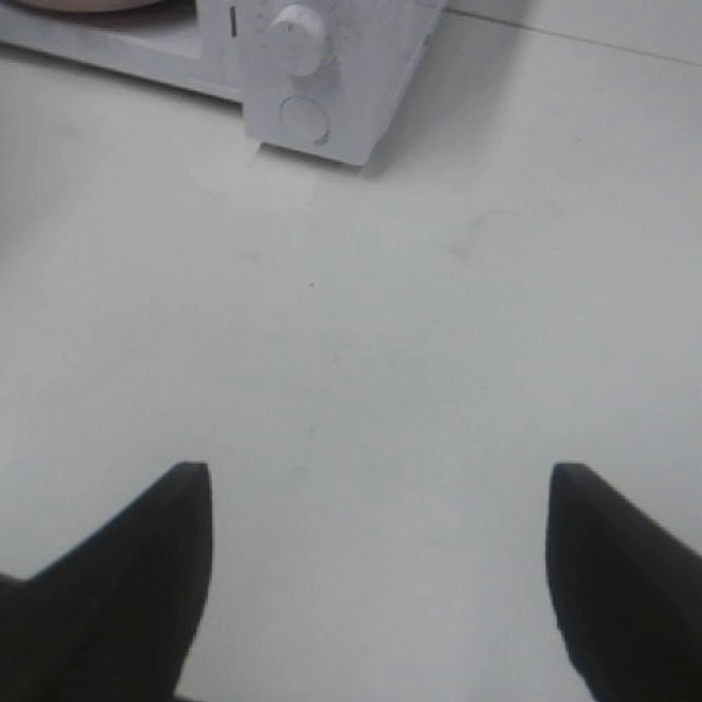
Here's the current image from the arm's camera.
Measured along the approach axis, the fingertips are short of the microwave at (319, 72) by 39 centimeters.
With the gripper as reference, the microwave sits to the left.
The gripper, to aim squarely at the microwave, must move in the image up.
